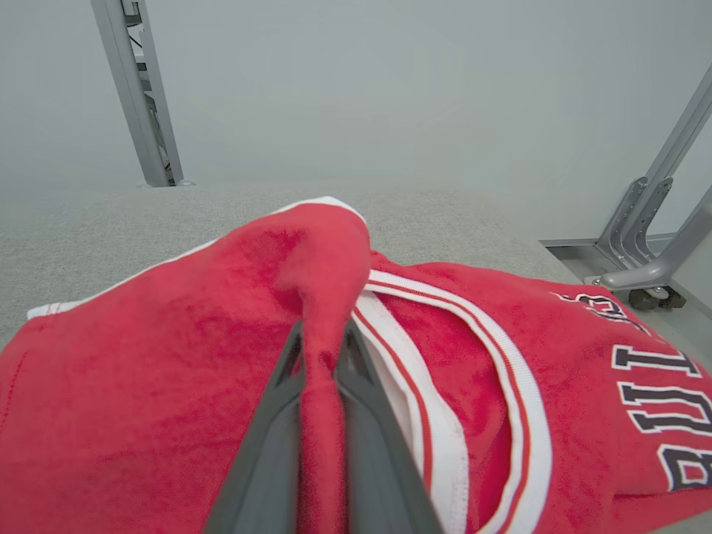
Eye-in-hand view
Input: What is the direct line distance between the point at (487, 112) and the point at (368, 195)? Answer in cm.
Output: 38.7 cm
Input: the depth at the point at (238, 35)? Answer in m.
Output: 0.548 m
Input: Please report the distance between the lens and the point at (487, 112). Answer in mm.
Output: 688 mm
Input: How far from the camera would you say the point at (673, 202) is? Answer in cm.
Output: 84.5 cm
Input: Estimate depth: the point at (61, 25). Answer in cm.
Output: 47.5 cm
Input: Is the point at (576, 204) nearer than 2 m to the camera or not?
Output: yes
